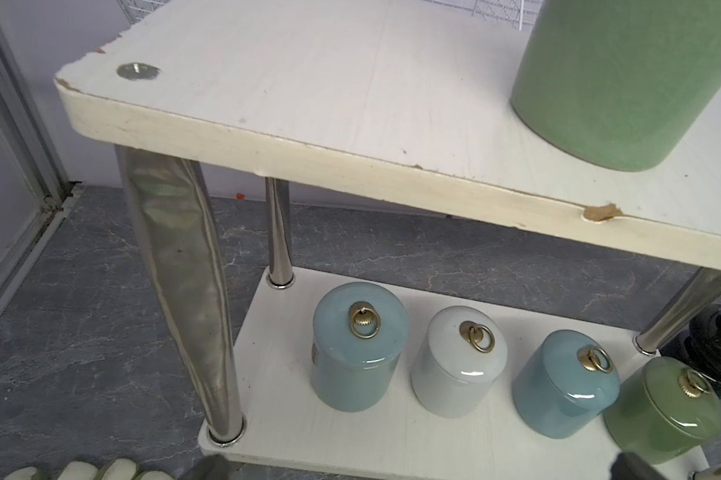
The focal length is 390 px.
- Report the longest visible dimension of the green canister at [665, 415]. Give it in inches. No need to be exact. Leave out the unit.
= 4
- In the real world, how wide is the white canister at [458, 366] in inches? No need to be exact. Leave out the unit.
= 3
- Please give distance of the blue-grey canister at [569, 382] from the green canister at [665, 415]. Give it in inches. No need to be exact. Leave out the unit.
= 4
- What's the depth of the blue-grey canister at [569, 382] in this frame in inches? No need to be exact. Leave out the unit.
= 13
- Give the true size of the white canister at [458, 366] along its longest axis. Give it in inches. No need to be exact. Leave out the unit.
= 4
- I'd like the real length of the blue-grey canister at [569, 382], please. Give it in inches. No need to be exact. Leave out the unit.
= 4
